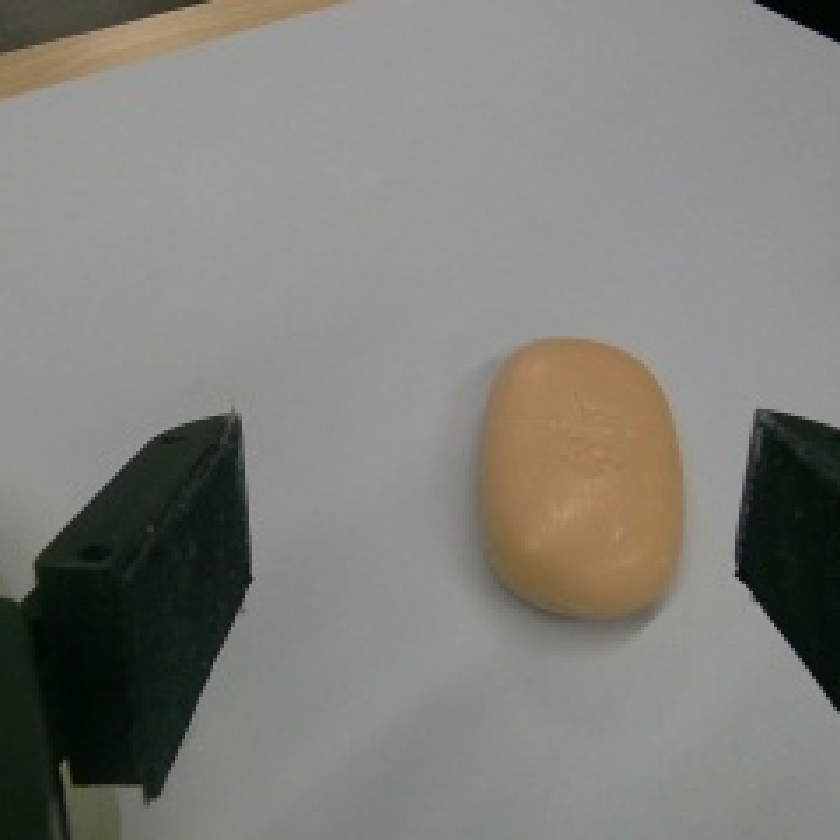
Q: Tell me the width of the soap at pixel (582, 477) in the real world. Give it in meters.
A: I'd estimate 0.055 m.
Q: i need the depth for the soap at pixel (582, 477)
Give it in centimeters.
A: It's 20.0 cm away.
